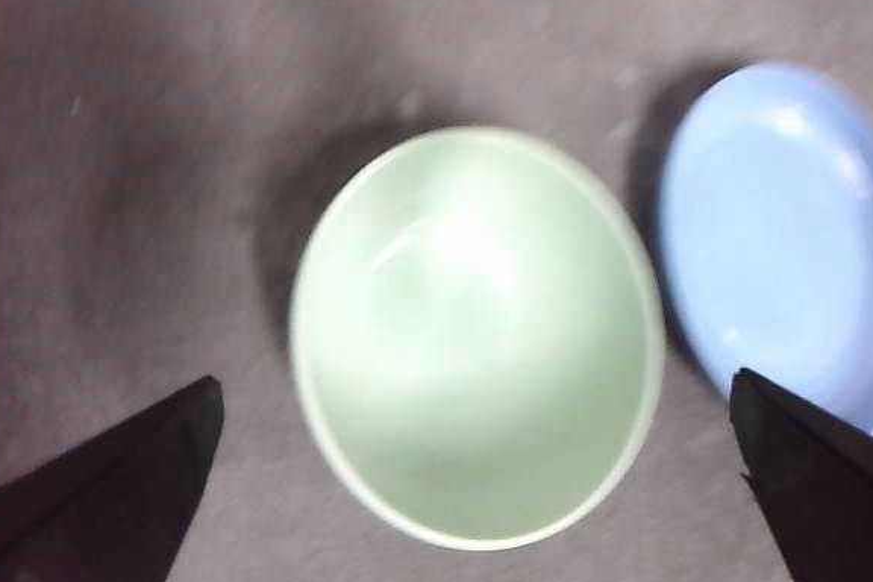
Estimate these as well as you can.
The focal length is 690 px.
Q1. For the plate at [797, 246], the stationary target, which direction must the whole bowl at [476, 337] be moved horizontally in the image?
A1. right

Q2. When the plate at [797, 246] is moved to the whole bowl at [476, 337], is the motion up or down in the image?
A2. down

